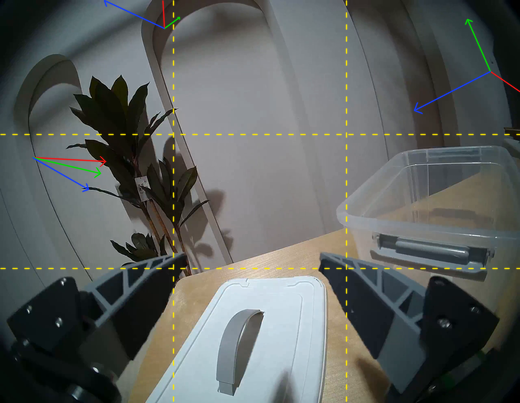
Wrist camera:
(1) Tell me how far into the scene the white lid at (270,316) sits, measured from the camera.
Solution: Roughly 29.2 centimeters.
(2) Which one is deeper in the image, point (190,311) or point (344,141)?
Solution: The more distant is point (344,141).
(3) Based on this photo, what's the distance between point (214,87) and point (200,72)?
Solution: The distance is about 13.4 centimeters.
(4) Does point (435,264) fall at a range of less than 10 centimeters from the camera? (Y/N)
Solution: N
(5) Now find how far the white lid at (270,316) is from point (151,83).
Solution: It comes to 131.7 centimeters.
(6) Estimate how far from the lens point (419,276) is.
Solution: I'd estimate 16.5 centimeters.
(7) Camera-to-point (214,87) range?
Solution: Around 126.8 centimeters.
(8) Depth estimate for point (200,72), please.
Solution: It's roughly 124.0 centimeters from the lens.
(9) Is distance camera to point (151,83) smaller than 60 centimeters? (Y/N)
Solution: N
